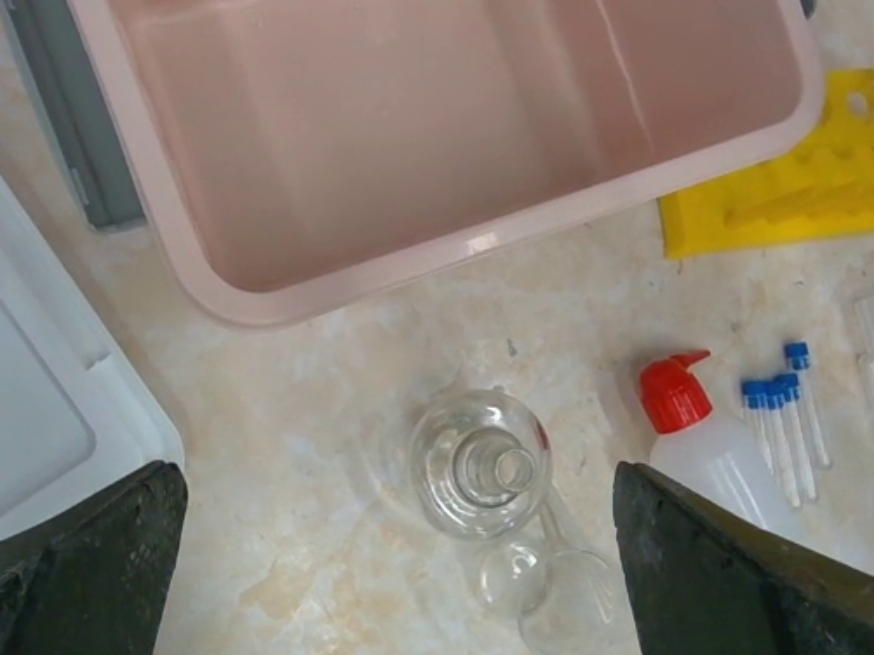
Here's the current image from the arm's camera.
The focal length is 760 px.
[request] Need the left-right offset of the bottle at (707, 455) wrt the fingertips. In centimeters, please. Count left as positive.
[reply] -17.3
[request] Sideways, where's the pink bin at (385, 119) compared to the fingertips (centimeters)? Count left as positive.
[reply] +0.6
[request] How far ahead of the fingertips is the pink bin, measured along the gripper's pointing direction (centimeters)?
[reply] 30.9
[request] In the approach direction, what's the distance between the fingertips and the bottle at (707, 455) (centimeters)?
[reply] 15.8
